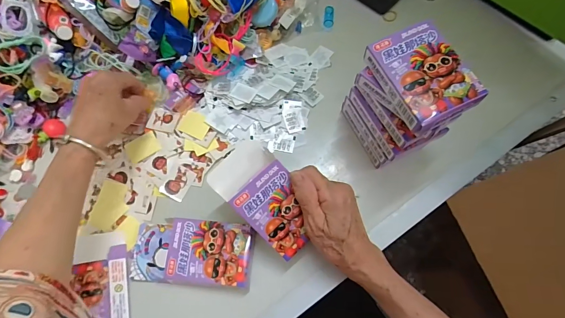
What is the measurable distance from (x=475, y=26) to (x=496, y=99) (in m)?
0.117

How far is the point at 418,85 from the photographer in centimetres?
28.4

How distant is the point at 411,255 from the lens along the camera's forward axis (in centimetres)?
98.1

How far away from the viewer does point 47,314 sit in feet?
0.779

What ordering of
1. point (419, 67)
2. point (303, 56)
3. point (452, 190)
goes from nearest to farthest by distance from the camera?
point (419, 67) → point (452, 190) → point (303, 56)

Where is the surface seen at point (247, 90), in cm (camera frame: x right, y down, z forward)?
(-4.5, -8.9, 42.4)

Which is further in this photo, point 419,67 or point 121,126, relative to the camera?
point 121,126

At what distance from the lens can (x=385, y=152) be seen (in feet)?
1.176

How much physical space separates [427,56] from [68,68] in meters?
0.430

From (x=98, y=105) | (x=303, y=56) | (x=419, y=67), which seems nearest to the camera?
(x=419, y=67)

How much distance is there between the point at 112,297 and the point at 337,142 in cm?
31.6

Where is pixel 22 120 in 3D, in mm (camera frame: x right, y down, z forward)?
(-330, -49, 415)

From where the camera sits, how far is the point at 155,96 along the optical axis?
43.8 centimetres

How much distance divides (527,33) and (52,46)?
629 mm

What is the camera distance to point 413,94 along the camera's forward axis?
0.282 m

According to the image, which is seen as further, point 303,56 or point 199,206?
point 303,56

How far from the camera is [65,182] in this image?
0.287 meters

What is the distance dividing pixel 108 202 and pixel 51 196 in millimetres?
124

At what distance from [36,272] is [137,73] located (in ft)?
0.944

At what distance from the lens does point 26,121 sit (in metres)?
0.418

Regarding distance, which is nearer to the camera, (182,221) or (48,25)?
(182,221)

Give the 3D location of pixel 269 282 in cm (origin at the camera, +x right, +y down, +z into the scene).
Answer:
(-1.4, 13.8, 36.5)

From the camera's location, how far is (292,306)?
0.359 m
